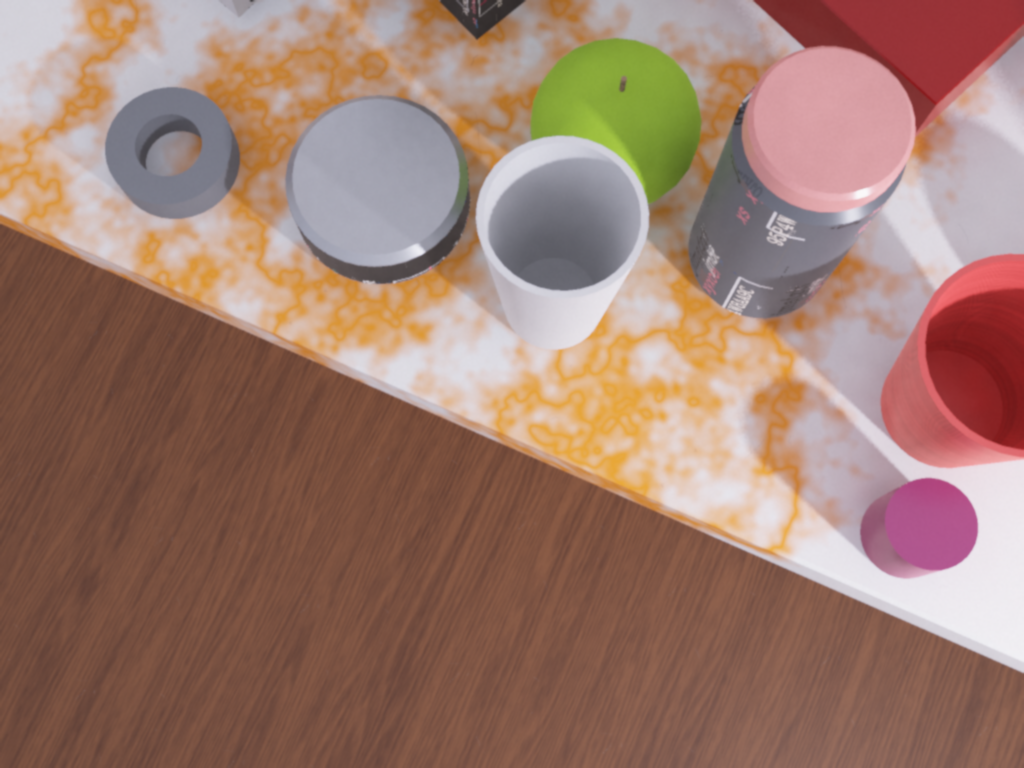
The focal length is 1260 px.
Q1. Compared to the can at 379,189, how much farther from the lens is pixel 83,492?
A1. 66.3 centimeters

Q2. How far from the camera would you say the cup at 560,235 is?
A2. 58.0 centimeters

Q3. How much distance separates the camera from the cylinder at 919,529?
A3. 53.7 centimeters

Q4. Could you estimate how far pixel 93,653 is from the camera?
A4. 120.5 centimeters

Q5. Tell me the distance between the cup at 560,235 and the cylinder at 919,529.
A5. 20.4 centimeters

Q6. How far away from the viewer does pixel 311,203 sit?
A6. 57.7 centimeters

